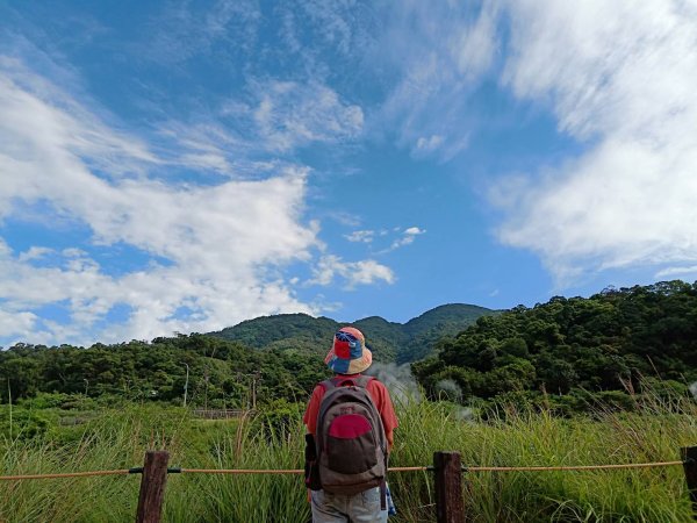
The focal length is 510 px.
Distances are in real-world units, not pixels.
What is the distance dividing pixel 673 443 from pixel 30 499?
4.92 metres

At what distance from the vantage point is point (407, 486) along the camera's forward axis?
397 cm

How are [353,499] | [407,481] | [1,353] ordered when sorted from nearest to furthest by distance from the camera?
[353,499] < [407,481] < [1,353]

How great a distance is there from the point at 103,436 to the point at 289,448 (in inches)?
82.0

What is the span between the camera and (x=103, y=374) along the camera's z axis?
17.5 metres

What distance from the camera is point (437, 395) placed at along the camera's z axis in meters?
5.32

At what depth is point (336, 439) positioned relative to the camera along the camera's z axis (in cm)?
240

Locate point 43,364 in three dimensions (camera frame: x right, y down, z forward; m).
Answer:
(-13.44, 4.53, 22.45)

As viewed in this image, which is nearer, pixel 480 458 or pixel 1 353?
pixel 480 458

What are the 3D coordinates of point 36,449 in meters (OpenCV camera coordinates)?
(-2.91, 1.75, 4.75)

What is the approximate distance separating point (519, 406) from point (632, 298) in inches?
989

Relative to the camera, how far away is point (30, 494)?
3598mm

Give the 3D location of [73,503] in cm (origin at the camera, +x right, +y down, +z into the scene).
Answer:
(-194, 171, 359)

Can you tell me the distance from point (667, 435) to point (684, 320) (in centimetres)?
2061

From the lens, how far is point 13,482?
355 centimetres

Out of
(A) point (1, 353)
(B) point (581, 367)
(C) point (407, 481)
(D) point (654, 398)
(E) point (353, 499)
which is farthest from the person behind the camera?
(A) point (1, 353)

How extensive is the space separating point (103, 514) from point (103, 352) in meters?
23.2

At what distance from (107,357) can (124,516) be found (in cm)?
2070

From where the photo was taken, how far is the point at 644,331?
2180cm

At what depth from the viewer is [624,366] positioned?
631 inches

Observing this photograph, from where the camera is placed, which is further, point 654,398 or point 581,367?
point 581,367

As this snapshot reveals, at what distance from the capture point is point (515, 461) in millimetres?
4008

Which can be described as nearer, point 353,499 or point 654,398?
point 353,499
